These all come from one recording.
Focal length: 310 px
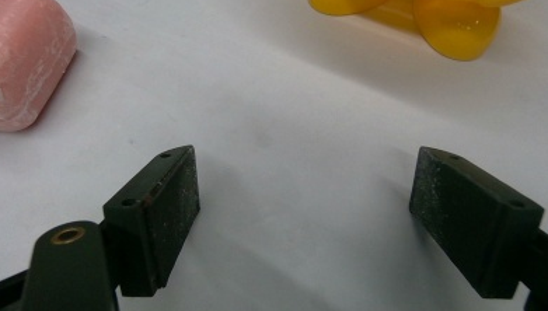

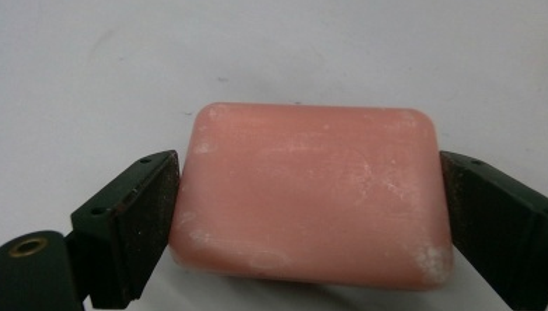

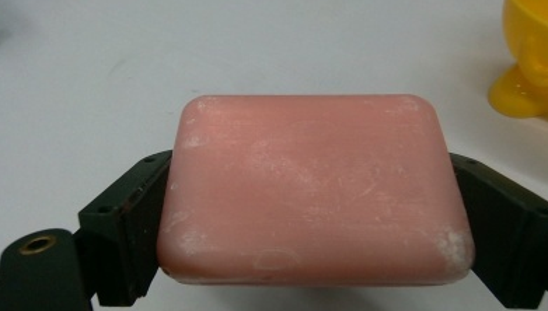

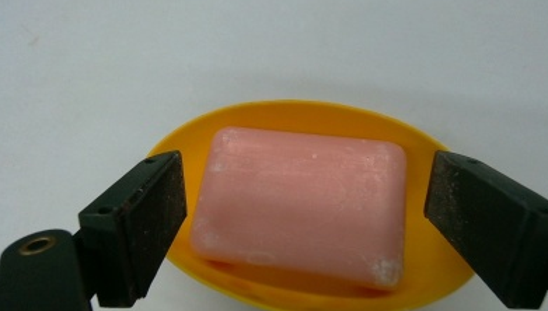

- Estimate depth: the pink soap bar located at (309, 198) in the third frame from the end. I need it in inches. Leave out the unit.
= 2.9
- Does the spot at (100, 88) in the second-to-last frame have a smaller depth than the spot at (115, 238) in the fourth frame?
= no
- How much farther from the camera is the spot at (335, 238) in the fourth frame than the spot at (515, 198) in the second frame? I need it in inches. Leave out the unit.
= 1.4
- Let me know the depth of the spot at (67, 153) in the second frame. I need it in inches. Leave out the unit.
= 5.1
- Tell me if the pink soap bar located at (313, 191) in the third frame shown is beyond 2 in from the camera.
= yes
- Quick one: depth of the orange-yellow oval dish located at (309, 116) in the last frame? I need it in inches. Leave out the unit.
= 4.9
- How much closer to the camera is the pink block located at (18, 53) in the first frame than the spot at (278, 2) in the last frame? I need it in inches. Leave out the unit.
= 4.3
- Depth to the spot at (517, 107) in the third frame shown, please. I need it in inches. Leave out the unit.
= 6.5
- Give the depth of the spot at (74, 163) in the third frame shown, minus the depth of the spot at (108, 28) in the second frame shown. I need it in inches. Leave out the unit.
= 1.0
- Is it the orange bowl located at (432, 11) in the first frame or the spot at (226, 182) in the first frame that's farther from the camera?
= orange bowl located at (432, 11) in the first frame
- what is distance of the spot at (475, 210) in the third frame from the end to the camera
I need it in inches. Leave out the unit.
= 3.0
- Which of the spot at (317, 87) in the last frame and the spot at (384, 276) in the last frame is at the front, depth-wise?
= spot at (384, 276) in the last frame
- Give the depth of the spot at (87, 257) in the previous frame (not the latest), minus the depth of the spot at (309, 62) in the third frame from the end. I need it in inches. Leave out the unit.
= -2.9
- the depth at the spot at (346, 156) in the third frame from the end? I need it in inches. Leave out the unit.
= 3.1
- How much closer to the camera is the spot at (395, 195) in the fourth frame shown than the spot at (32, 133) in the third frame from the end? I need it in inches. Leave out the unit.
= 1.2
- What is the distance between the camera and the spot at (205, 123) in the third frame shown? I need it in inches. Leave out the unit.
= 3.4
